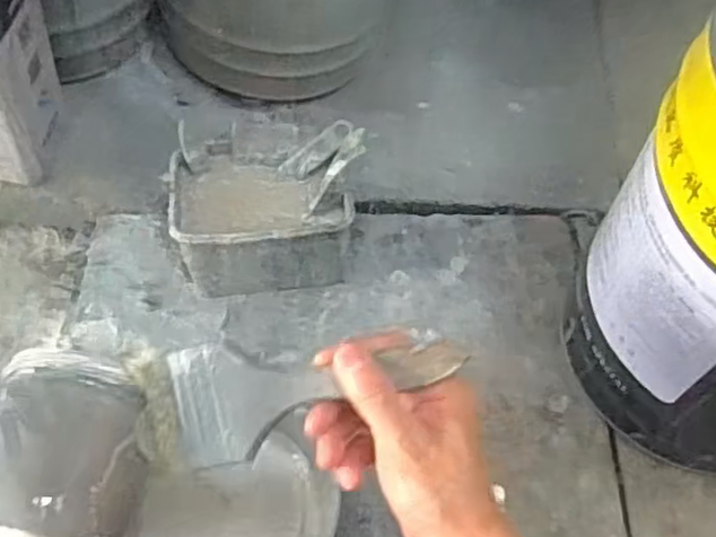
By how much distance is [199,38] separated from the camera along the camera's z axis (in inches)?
30.59

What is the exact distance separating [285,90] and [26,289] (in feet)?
1.140

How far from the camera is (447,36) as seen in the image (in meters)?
0.893

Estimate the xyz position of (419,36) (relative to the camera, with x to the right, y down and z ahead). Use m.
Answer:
(0.076, -0.288, 0.895)

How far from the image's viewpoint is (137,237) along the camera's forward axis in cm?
71.6

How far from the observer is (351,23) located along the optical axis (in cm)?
76.7

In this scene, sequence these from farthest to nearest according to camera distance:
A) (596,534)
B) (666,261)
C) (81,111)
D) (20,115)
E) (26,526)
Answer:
(81,111) → (20,115) → (596,534) → (666,261) → (26,526)

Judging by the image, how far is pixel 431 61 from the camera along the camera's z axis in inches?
34.45

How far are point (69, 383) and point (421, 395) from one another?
0.625ft

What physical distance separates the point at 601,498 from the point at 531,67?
0.498 meters

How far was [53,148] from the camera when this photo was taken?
74.4 centimetres

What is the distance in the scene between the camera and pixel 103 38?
775 mm

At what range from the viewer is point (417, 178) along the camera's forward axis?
78.5 centimetres

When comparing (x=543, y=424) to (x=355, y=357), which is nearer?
(x=355, y=357)

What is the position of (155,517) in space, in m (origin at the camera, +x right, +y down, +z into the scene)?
(-0.156, 0.192, 0.556)

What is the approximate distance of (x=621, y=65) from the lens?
0.828m

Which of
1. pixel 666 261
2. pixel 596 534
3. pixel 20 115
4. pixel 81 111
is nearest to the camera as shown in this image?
pixel 666 261

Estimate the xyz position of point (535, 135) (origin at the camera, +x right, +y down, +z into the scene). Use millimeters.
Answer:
(199, -149, 807)

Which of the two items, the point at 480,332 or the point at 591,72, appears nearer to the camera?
the point at 480,332

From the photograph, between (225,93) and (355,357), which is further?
(225,93)

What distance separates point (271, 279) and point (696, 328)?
35.9 centimetres

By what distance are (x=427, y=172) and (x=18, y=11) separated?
420 mm

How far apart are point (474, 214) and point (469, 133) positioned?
0.110m
